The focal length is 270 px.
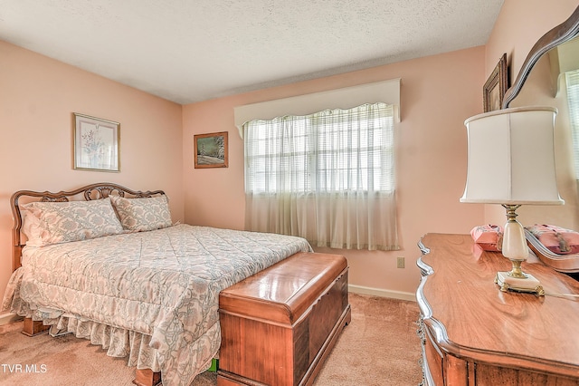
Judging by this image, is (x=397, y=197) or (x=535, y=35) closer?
(x=535, y=35)

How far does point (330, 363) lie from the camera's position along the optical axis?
186cm

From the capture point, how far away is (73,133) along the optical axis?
2.95 m

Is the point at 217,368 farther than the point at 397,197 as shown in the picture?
No

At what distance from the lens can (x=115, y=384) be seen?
65.2 inches

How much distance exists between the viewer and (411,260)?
2.94 m

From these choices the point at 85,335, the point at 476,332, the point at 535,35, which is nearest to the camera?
the point at 476,332

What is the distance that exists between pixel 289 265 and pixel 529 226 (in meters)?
1.46

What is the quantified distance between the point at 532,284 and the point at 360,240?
2.23 metres

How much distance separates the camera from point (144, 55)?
2.76 meters

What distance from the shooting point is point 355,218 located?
307 cm

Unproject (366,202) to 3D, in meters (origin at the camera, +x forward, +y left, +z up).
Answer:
(3.04, -0.86, -0.11)

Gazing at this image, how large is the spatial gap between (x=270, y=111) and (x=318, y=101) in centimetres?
66

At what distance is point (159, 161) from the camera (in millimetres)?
3961

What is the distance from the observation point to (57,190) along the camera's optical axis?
2.82m

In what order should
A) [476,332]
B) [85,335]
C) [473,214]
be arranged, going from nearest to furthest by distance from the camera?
1. [476,332]
2. [85,335]
3. [473,214]

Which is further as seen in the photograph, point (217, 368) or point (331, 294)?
point (331, 294)

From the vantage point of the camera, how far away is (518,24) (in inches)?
68.4

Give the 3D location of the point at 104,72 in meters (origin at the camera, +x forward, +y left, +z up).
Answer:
(3.12, 2.10, 1.37)

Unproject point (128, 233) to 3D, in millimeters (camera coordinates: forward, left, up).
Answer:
(2957, 1744, -435)

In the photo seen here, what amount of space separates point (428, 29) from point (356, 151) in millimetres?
1262

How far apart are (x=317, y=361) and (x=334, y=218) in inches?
66.4

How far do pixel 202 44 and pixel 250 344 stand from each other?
8.30 ft
